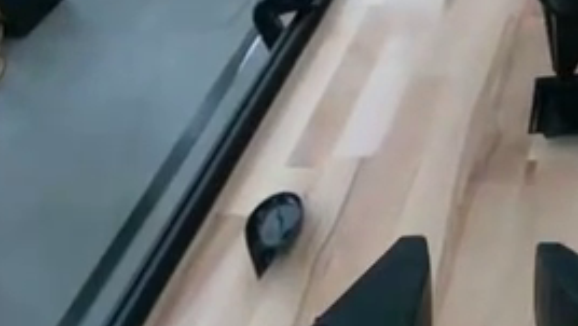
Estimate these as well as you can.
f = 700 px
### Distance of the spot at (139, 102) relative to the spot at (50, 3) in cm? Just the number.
112.1

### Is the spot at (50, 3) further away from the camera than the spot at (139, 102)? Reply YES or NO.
YES

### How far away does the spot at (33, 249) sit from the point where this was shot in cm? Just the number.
225.5

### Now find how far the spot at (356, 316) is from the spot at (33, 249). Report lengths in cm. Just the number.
231.2

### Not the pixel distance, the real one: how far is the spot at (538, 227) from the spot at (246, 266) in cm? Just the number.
23.2

